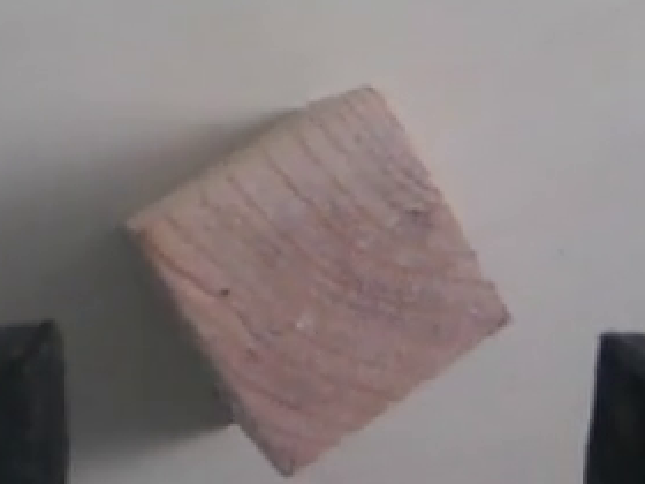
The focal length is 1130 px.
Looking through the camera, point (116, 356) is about 188 millimetres away.
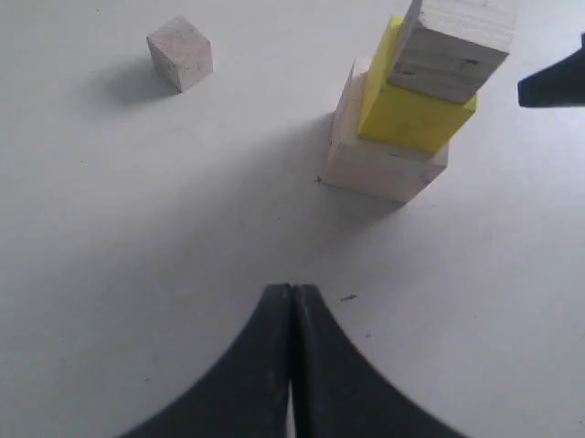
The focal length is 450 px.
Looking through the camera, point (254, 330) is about 90 millimetres away.
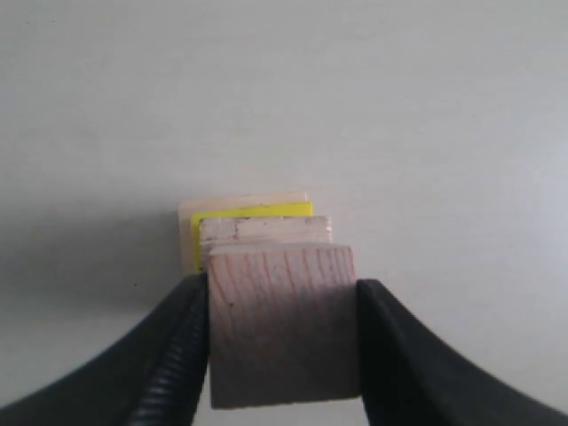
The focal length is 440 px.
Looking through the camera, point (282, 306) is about 98 millimetres away.
